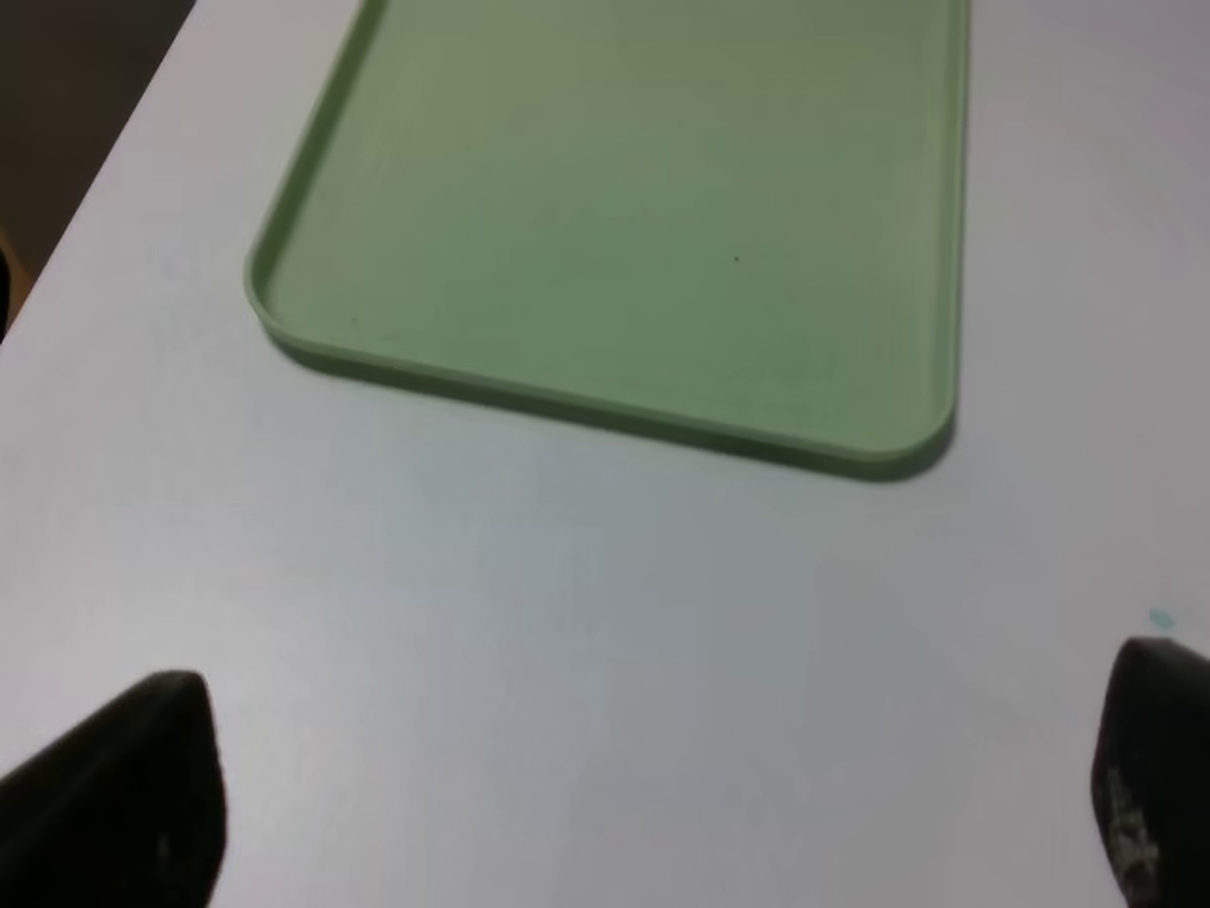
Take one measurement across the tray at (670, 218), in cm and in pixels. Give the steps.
Actual size: about 27.4 cm
Opposite edges: (269, 216), (959, 237)
Size in pixels = sqrt((959 - 269)^2 + (237 - 216)^2) = 690 px
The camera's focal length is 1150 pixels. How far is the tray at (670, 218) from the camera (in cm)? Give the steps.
Distance = focal length * actual size / size in pixels = 1150 * 27.4 / 690 = 45.7 cm
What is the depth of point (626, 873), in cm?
33.7
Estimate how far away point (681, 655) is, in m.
0.373
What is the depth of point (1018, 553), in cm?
40.2
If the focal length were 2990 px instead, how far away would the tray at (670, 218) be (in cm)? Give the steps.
Distance = focal length * actual size / size in pixels = 2990 * 27.4 / 690 = 118.7 cm
